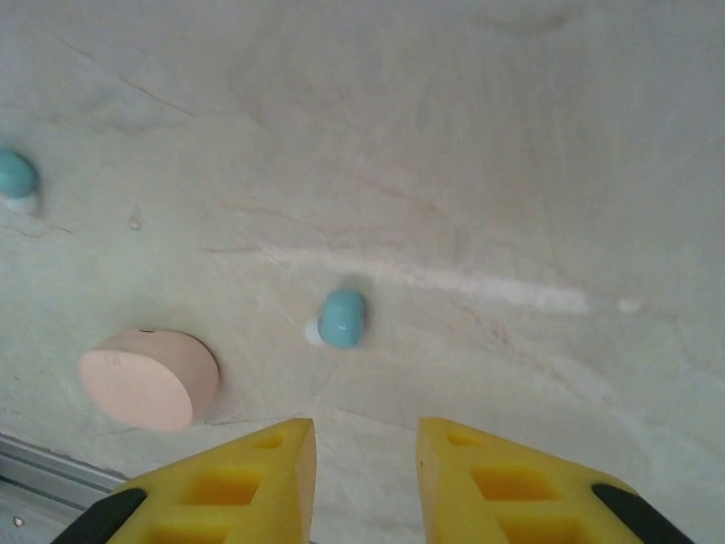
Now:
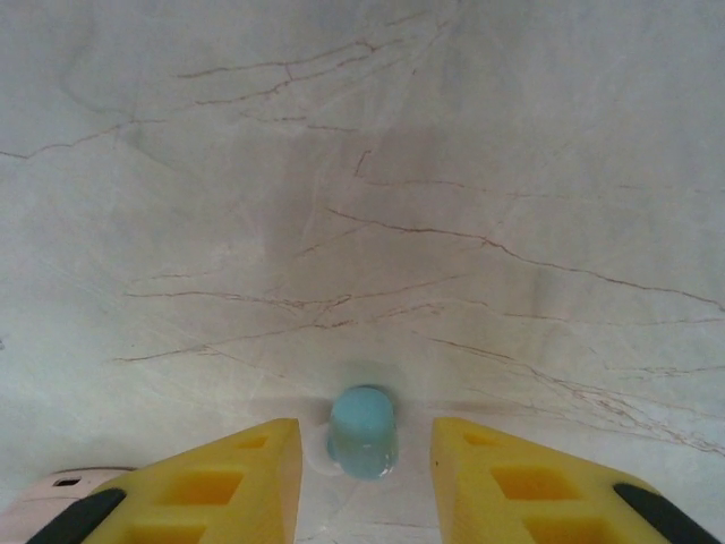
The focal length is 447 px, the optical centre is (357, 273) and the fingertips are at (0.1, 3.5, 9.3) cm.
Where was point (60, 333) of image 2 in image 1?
[177, 225]
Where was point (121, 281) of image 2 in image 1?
[223, 196]
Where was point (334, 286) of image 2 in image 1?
[344, 220]
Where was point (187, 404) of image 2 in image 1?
[238, 288]
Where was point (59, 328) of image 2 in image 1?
[177, 221]
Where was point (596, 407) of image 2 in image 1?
[489, 333]
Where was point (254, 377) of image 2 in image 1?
[284, 276]
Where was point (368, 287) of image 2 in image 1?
[363, 222]
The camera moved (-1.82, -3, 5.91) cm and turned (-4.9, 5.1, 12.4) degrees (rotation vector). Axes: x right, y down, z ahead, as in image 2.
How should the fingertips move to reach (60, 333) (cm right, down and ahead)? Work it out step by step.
Match in image 1: (177, 225)
Lens distortion: small
Without the rotation = (177, 225) rotated by (4.9, -5.1, -12.4) degrees = (116, 230)
Parallax in y = 230 − 333 = -103 px
Pixels from centre = 230 − 273 = -43 px
Depth = (focal length × move down − pixels from centre × move ahead) ÷ parallax = (447 × (-3) − (-43) × 5.91) ÷ (-103) = (-1341 − (-254.13)) ÷ (-103) = -1086.87 ÷ (-103) = 10.6 cm
Right of the camera = (x − centre x) × depth ÷ focal length = (60 − 357) × 10.6 ÷ 447 = -7.0 cm
Down from the camera = (y − centre y) × depth ÷ focal length = (333 − 273) × 10.6 ÷ 447 = 1.4 cm
From the fingertips = (right, down, depth) − fingertips = (-7.0, 1.4, 10.6) − (0.1, 3.5, 9.3) = (-7.1, -2.1, 1.3) cm
Between the fingers? no
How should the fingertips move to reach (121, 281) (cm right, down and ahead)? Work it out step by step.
Match in image 1: (223, 196)
Lens distortion: small
Without the rotation = (223, 196) rotated by (4.9, -5.1, -12.4) degrees = (157, 190)
Parallax in y = 190 − 281 = -91 px
Pixels from centre = 190 − 273 = -83 px
Depth = (focal length × move down − pixels from centre × move ahead) ÷ parallax = (447 × (-3) − (-83) × 5.91) ÷ (-91) = (-1341 − (-490.53)) ÷ (-91) = -850.47 ÷ (-91) = 9.3 cm
Right of the camera = (x − centre x) × depth ÷ focal length = (121 − 357) × 9.3 ÷ 447 = -4.9 cm
Down from the camera = (y − centre y) × depth ÷ focal length = (281 − 273) × 9.3 ÷ 447 = 0.2 cm
From the fingertips = (right, down, depth) − fingertips = (-4.9, 0.2, 9.3) − (0.1, 3.5, 9.3) = (-5.0, -3.3, 0.0) cm
Between the fingers? no
